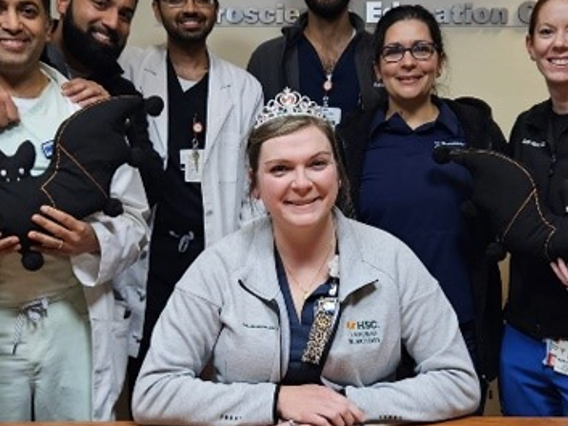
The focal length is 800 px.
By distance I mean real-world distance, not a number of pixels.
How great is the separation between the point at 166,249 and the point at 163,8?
809 millimetres

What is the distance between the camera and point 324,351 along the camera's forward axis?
177 cm

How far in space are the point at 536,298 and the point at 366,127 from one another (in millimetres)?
682

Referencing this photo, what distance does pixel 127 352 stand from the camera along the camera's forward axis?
2.55 m

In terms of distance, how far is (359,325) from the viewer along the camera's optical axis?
5.90ft

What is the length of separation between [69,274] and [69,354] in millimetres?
204

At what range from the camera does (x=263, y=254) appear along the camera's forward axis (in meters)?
1.84

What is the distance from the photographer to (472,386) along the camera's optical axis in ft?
5.82

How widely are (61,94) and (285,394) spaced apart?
977 mm

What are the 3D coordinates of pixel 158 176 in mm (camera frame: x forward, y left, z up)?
(2465, 389, 115)

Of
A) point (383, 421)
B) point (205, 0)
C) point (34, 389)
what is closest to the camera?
point (383, 421)

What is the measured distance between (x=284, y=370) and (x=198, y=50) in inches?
51.3

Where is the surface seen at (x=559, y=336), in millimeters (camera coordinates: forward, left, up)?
(2088, -717, -322)

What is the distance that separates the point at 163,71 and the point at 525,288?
53.2 inches

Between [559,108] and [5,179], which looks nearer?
[5,179]

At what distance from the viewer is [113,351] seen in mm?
2109

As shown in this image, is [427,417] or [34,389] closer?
[427,417]

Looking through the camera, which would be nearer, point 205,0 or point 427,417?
point 427,417

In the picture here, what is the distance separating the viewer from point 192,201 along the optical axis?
2.62 m

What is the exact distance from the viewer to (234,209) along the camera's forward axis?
8.66ft

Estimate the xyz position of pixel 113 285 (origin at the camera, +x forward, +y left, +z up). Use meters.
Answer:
(2.42, 0.51, -0.22)

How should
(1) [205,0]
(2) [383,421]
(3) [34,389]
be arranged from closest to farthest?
(2) [383,421], (3) [34,389], (1) [205,0]

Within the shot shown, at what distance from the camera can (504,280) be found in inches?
129
